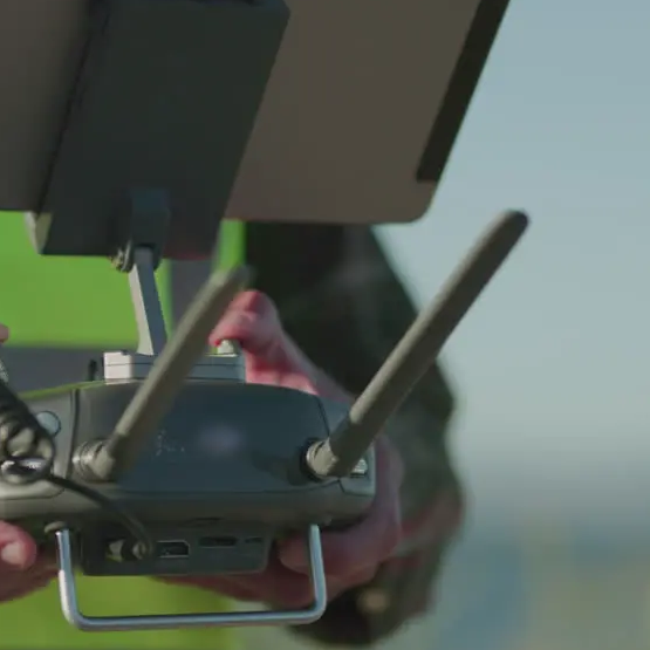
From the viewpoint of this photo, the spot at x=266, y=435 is 929 mm away.
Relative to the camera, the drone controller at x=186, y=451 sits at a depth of 914 mm.
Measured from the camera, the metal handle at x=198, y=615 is 943 mm away.
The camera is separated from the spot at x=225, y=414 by 925 mm.
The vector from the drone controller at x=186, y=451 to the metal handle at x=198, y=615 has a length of 63 mm.
